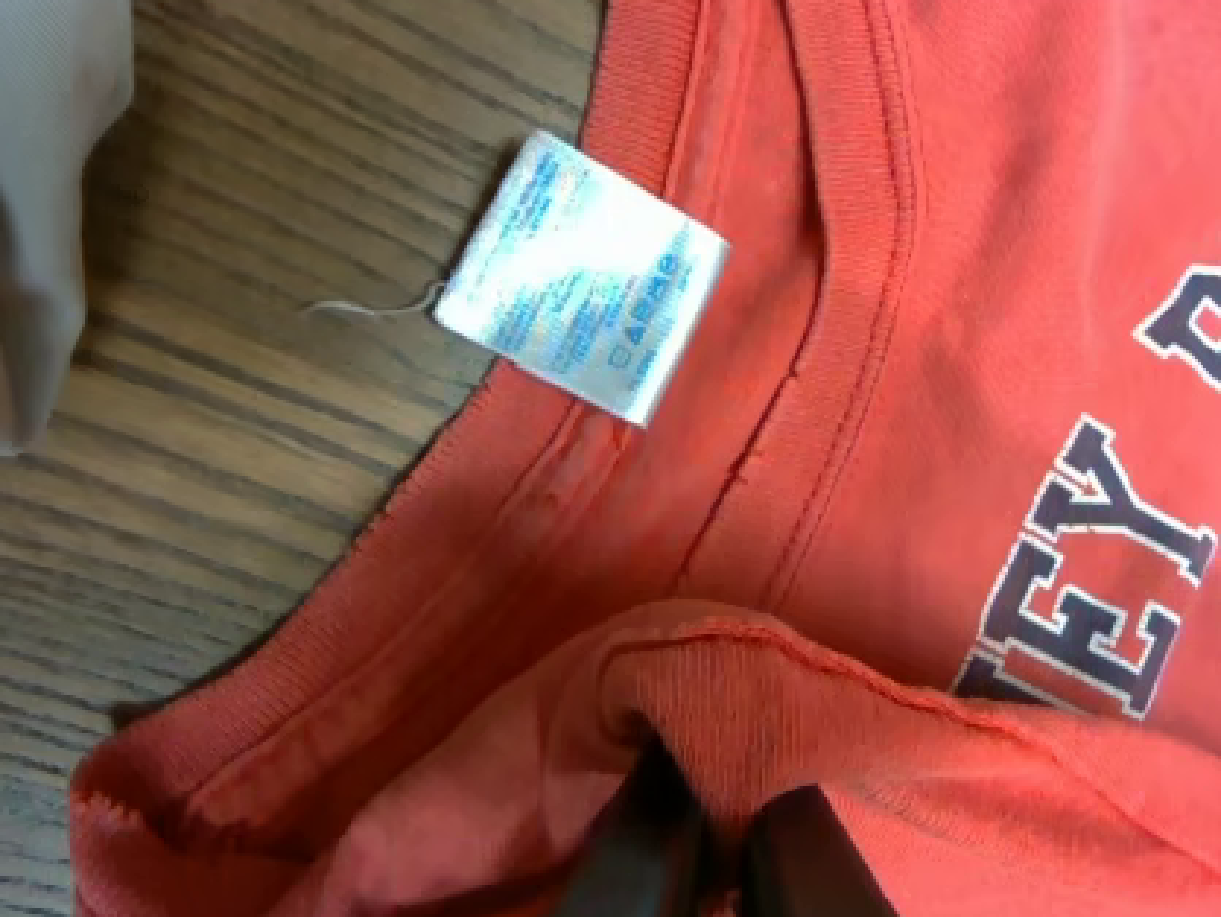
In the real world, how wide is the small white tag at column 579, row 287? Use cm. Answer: 3.6 cm
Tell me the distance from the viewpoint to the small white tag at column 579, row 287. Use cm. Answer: 14.6 cm
